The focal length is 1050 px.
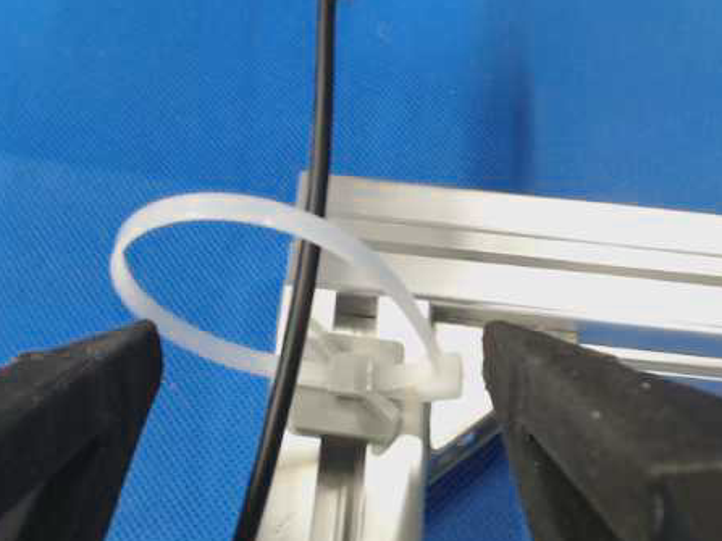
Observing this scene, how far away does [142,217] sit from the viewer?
15.4cm

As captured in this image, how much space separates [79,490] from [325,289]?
0.267 ft

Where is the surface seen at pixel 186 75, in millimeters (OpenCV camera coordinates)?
(-45, -50, 270)

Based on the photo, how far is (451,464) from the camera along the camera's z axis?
0.662 ft

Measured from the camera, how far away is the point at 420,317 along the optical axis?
0.550 feet

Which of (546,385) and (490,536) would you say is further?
(490,536)

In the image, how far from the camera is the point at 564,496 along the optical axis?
0.129m

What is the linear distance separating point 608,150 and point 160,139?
0.366ft

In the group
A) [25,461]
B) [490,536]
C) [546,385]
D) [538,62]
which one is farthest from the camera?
[538,62]

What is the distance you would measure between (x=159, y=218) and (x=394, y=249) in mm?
69

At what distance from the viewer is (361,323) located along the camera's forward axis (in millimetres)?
200

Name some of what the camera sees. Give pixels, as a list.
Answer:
- wire (319,175)

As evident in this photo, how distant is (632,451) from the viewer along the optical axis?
91mm

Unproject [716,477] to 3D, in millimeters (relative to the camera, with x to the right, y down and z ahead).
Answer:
(28, 16, 82)

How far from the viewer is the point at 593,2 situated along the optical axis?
29.7 centimetres

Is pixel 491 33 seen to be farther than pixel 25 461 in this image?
Yes

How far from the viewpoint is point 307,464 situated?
0.592 ft

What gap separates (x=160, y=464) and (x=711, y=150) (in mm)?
158
